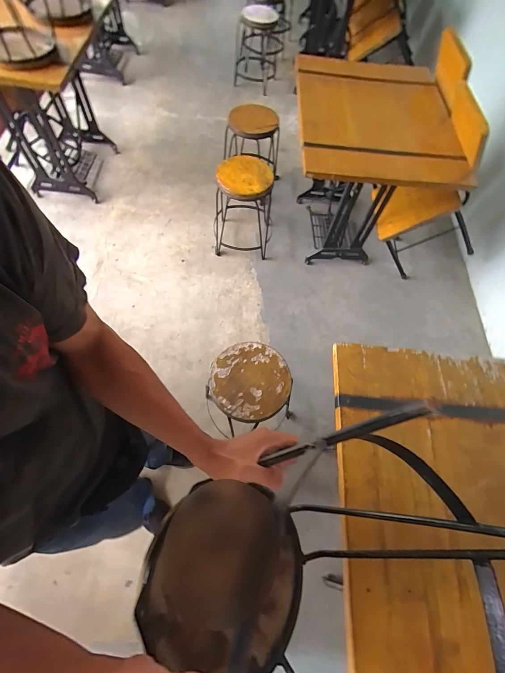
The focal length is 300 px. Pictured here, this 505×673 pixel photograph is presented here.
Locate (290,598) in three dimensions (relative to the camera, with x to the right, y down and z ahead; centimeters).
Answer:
(6.9, 47.0, 53.9)

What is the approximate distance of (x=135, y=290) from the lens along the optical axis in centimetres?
165.3

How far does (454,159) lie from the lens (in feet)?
3.972

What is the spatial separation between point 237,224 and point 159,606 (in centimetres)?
182.6

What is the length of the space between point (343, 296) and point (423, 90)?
97.0 cm

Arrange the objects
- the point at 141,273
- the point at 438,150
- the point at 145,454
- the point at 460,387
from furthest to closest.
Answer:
the point at 141,273 > the point at 438,150 > the point at 460,387 > the point at 145,454

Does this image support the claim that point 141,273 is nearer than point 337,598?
No

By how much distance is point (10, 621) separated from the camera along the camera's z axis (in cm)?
31.8

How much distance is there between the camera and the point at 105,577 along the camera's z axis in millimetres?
1125

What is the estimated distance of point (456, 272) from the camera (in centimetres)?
175.4

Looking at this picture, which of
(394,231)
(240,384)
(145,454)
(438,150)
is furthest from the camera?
(394,231)

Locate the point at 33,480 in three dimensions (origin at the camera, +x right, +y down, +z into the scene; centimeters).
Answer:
(-28.2, 18.5, 38.5)

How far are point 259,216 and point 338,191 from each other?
1.667 feet

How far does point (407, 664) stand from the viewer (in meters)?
0.538

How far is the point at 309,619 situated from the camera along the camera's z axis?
1101mm

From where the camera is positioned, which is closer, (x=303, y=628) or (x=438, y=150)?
(x=303, y=628)

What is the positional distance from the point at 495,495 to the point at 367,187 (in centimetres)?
200.9

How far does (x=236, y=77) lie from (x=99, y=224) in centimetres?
160.6

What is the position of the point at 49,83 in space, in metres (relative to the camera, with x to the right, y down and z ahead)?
(-0.800, -0.997, 1.180)

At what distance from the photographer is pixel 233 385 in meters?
1.059

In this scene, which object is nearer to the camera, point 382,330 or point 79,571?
point 79,571

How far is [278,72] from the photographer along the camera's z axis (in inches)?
87.73

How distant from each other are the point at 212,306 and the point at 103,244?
0.713 metres
